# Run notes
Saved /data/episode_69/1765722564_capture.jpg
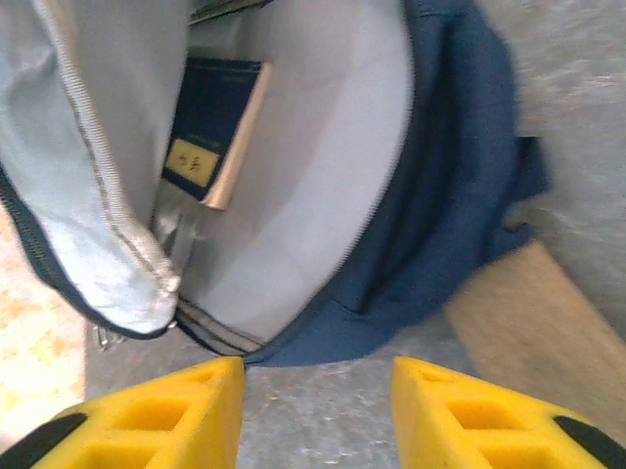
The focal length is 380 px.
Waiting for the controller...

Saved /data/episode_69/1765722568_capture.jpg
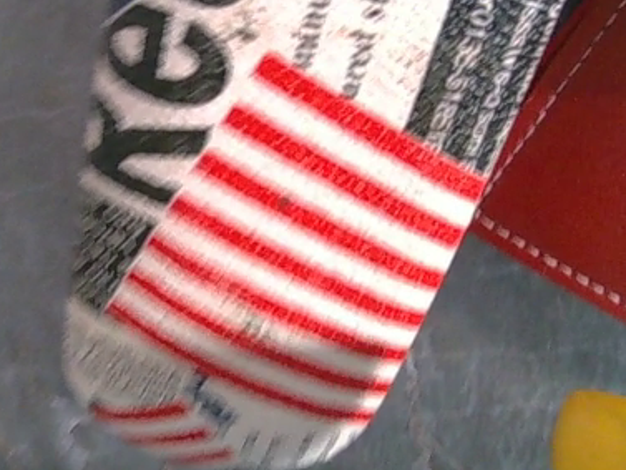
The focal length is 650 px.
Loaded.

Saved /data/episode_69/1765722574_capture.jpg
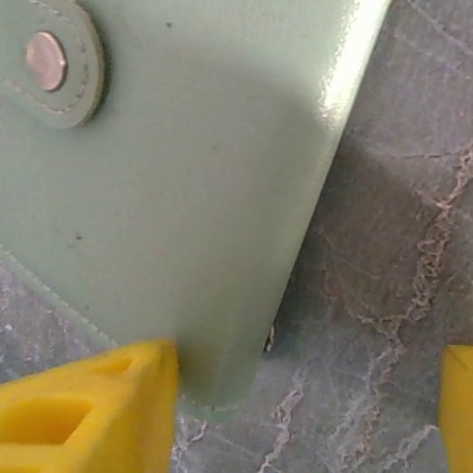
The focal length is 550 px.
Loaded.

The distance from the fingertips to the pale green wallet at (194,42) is 6 centimetres.
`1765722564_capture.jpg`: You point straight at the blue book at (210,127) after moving 9 centimetres left and 1 centimetre up.
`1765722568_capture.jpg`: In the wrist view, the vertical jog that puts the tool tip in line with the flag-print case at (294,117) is 4 centimetres up.
